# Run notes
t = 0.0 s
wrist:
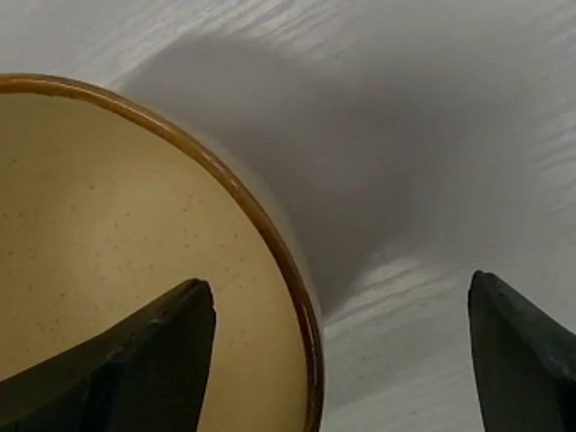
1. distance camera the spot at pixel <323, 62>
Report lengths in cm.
About 17.4 cm from the camera.
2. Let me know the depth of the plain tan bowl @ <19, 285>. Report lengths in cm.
Roughly 19.0 cm.
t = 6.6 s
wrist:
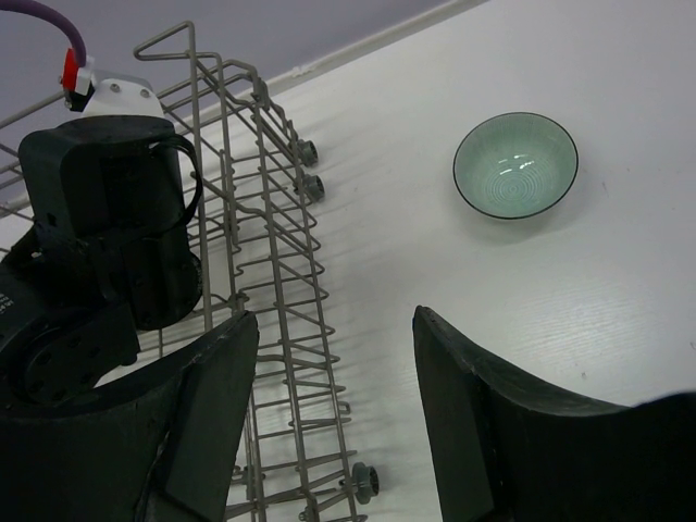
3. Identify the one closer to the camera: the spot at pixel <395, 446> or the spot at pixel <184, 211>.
The spot at pixel <184, 211> is in front.
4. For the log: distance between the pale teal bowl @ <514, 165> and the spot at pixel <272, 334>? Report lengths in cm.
32.2 cm or so.
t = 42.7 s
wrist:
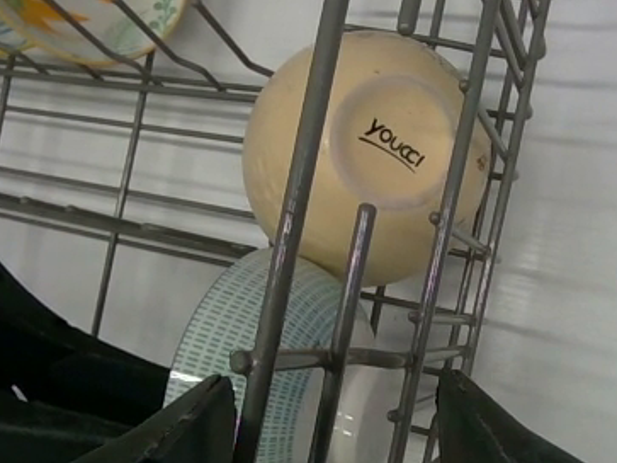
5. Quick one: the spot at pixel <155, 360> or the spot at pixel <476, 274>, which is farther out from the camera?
The spot at pixel <155, 360> sits farther back.
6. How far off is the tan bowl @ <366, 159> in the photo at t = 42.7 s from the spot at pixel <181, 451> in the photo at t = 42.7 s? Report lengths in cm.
That's roughly 16.4 cm.
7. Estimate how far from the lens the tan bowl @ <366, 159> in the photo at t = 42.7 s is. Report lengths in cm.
24.7 cm or so.
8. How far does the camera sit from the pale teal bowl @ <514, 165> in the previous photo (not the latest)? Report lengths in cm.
The pale teal bowl @ <514, 165> in the previous photo (not the latest) sits about 44.1 cm away.
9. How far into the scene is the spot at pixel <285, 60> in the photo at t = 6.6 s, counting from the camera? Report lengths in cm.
About 59.7 cm from the camera.
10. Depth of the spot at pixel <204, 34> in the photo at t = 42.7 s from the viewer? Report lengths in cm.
Depth: 41.7 cm.
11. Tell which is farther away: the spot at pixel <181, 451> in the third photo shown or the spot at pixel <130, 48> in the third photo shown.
It's the spot at pixel <130, 48> in the third photo shown.
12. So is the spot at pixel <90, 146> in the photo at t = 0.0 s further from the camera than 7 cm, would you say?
Yes
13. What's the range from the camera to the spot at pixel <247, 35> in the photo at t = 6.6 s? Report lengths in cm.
55.2 cm, roughly.
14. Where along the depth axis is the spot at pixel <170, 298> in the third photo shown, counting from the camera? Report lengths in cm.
Close to 41.5 cm.
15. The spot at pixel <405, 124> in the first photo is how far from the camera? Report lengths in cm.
It's about 17.3 cm away.
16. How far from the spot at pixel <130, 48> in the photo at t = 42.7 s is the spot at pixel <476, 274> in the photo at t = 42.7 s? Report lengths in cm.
It comes to 23.1 cm.
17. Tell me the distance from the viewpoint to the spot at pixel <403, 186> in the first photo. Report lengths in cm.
That's 17.9 cm.
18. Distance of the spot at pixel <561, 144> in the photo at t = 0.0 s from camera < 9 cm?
No
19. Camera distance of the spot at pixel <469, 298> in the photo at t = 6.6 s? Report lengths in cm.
That's 43.6 cm.
